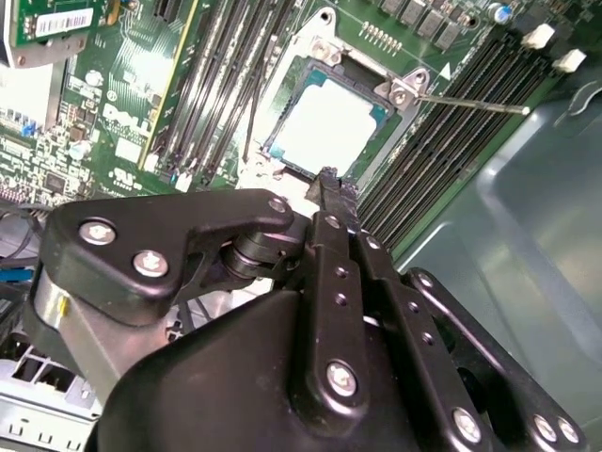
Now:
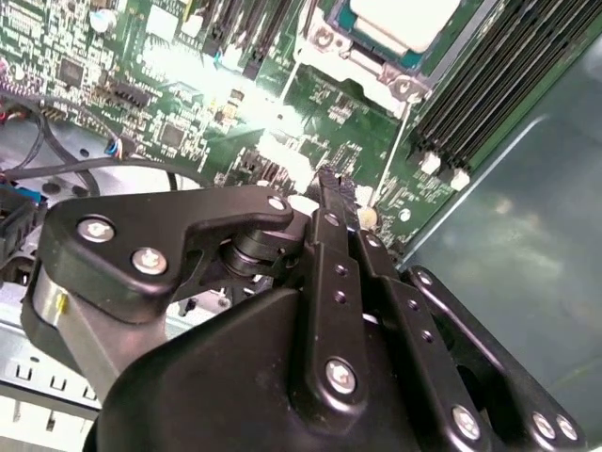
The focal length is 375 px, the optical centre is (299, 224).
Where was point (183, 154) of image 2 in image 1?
hidden
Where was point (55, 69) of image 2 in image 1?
[41, 180]
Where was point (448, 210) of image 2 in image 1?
hidden
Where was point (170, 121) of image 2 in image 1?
hidden
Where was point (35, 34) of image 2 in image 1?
[25, 156]
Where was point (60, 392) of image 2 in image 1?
[47, 444]
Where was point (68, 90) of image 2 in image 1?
[53, 196]
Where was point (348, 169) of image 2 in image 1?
hidden
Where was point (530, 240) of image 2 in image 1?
hidden
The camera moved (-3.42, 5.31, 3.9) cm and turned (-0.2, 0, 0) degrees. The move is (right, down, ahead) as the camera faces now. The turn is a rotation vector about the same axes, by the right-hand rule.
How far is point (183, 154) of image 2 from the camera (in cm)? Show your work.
Match in image 1: hidden, so can't triangulate
Depth by eye ≈ 21.9 cm
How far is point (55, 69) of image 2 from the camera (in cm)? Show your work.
Match in image 1: (41, 180)
Lens distortion: small
With the camera's turn undone = (41, 180) rotated by (0.2, 0, 0) degrees = (41, 179)
Parallax in y = 179 - 69 = 110 px
Pixels from centre = 179 - 224 = -45 px
Depth = (focal length × move down - pixels from centre × move ahead) / parallax = (375 × 5.31 - (-45) × 3.9) / 110 = (1991.25 - (-175.5)) / 110 = 2166.75 / 110 = 19.7 cm
